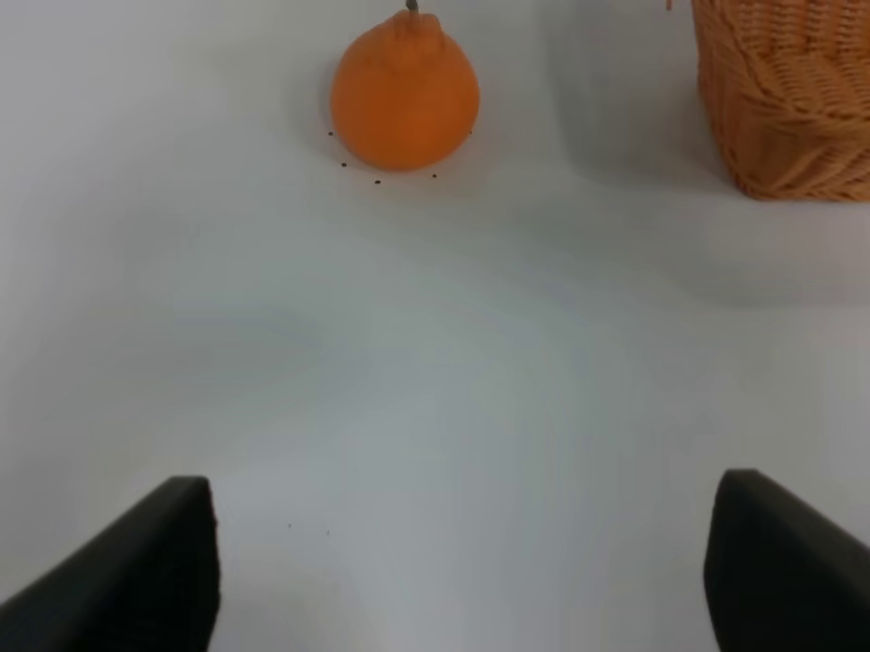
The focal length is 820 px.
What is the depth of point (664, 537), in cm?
36.9
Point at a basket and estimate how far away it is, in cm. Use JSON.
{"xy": [783, 102], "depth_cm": 39.7}
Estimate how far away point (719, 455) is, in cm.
39.1
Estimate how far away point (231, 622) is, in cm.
34.4
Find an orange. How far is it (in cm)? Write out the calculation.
Position in the image: (405, 97)
Edge pixels: (344, 142), (462, 51)
Span in pixels = sqrt((462 - 344)**2 + (142 - 51)**2) = 149 px
Actual span ~ 8.3 cm
Distance = focal length * actual span / span in pixels = 820 * 8.3 / 149 = 45.7 cm
